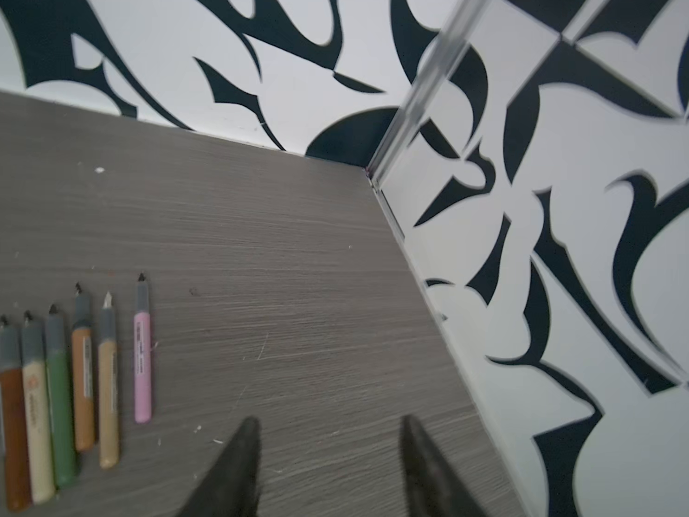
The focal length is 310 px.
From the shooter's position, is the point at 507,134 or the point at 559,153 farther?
the point at 507,134

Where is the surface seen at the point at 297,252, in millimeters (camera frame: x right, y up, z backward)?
(-61, 7, -391)

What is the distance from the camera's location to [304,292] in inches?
14.10

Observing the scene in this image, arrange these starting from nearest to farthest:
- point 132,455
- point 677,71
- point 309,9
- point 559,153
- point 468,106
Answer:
point 132,455
point 677,71
point 559,153
point 309,9
point 468,106

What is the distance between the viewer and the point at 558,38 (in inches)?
14.51

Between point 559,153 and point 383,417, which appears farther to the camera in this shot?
point 559,153

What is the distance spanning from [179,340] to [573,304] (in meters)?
0.398

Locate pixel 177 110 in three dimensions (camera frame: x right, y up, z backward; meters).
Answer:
(-0.251, 0.207, -0.454)

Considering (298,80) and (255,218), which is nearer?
(255,218)

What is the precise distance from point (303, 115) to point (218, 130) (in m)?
0.139

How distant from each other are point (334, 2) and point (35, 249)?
1.437 ft

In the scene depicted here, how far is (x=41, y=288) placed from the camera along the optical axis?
245 millimetres

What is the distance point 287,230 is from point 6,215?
26.7 centimetres

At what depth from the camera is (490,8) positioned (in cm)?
44.6

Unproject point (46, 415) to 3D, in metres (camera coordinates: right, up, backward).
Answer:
(-0.193, -0.095, -0.195)

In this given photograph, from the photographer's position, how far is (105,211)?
31.1 cm

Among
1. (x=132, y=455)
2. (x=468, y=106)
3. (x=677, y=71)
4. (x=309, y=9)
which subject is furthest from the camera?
(x=468, y=106)

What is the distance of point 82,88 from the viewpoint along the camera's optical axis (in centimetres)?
39.7

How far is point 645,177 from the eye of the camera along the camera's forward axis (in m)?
0.299

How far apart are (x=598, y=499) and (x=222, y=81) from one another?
645 millimetres

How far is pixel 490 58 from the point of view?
0.444 meters

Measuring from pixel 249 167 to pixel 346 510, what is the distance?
0.398m

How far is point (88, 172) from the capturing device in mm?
329
